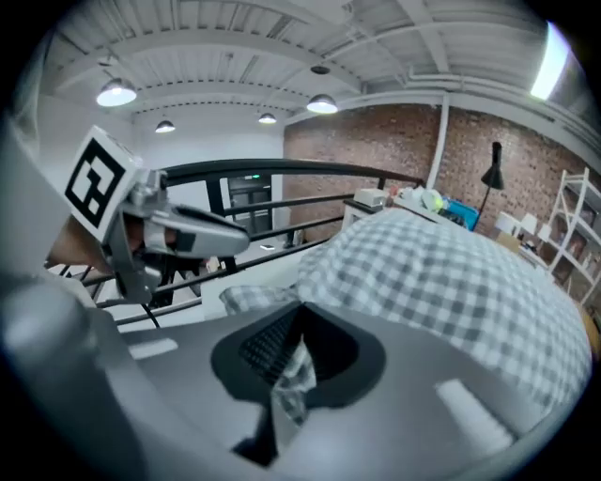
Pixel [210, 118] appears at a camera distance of 358 centimeters.
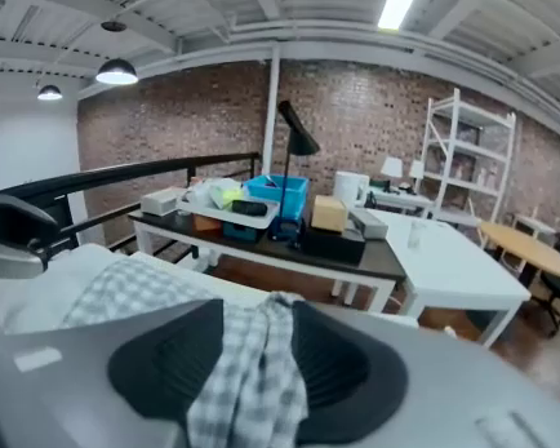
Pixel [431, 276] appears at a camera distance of 59 centimeters.
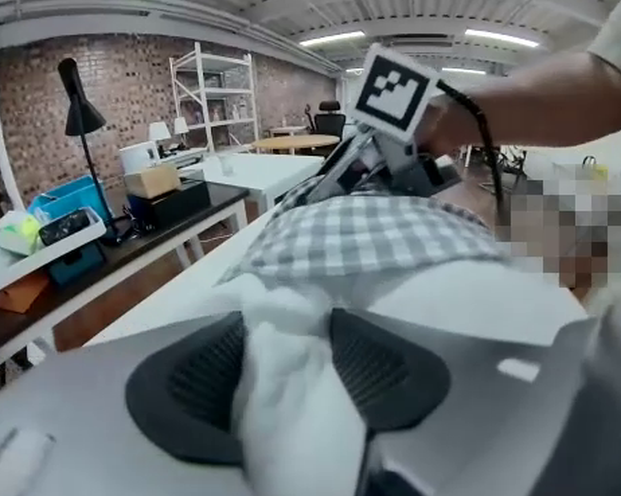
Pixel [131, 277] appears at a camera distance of 129 centimeters.
